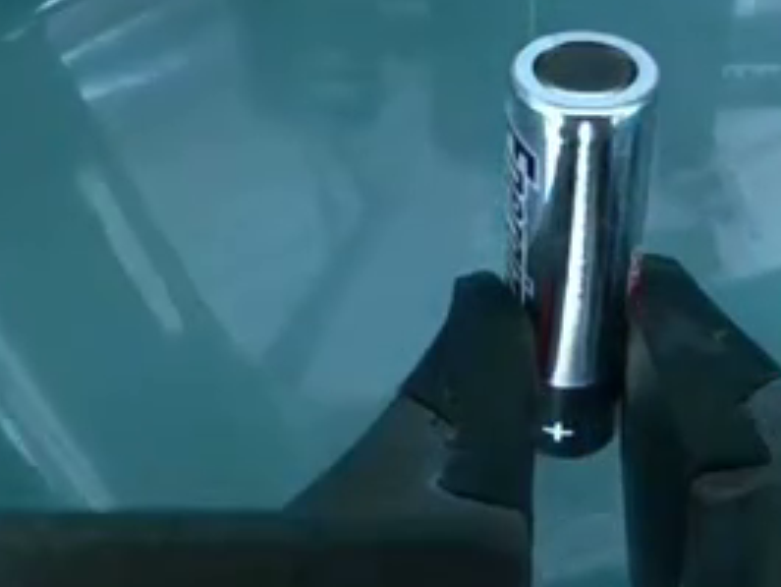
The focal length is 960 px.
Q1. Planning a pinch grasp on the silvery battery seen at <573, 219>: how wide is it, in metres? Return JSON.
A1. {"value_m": 0.012}

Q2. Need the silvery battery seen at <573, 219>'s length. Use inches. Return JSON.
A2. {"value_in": 1.5}

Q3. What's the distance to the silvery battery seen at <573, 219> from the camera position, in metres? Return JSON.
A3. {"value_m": 0.086}

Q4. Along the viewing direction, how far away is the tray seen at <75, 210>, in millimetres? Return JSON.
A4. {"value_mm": 141}

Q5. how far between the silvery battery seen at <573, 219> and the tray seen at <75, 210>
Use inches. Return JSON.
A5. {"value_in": 3.4}

